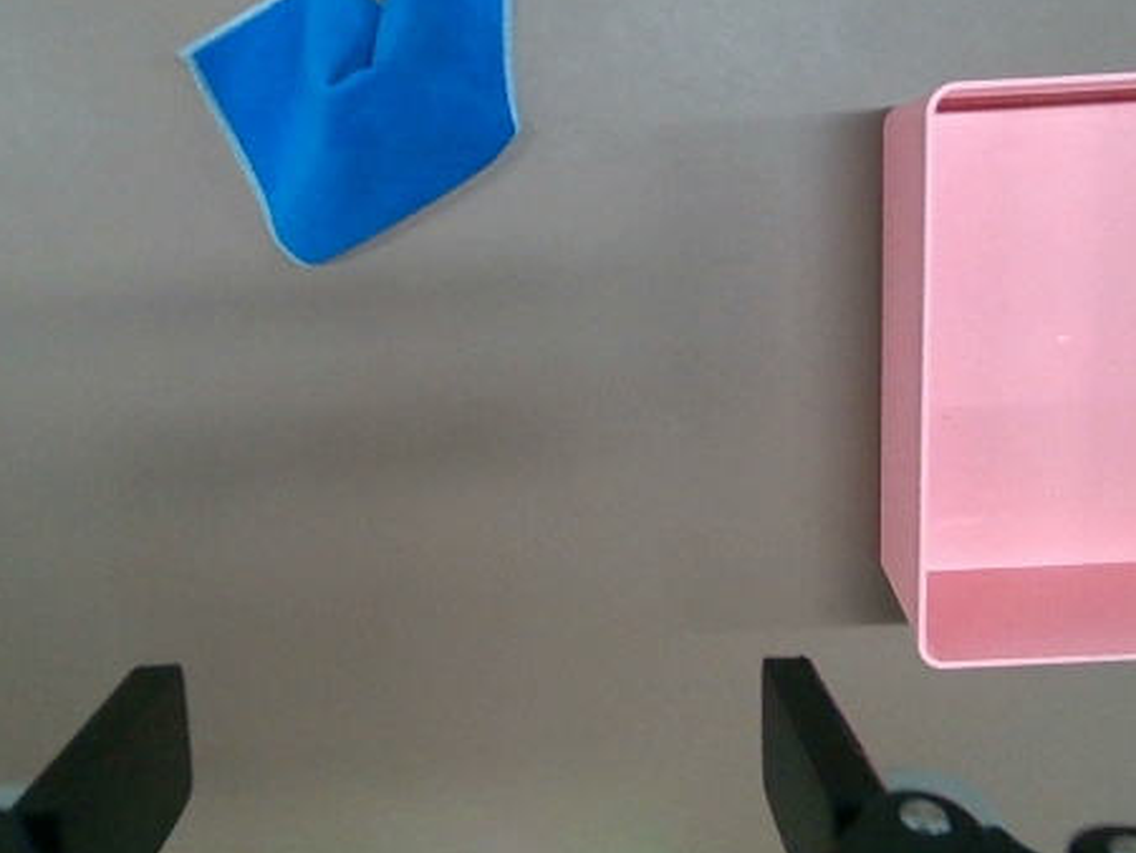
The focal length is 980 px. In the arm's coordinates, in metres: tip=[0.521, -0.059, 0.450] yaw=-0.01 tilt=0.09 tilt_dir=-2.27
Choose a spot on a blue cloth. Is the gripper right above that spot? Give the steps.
Blue cloth: pixel (362, 107)
Going straight down, the gripper lands at: (559, 282)
Gap right in the picture ≈ -0.102 m
Gap up in the picture ≈ 0.106 m
Picture right, in the arm's axes = (cos(yaw), sin(yaw)) = (cos(-0.01), sin(-0.01)) = (1.000, -0.010)
Picture up, in the arm's axes = (-sin(yaw), cos(yaw)) = (0.010, 1.000)
Move = gap right * picture right + gap up * picture up = -0.102 * (1.000, -0.010) + 0.106 * (0.010, 1.000) = (-0.101, 0.107) m
Goal = tip + move = (0.521, -0.059) + (-0.101, 0.107) = (0.420, 0.048) m
Length of the move = sqrt((-0.101)^2 + 0.107^2) = 0.147 m
Lined up (within 0.02 m)? 0.147 >= 0.02, so no
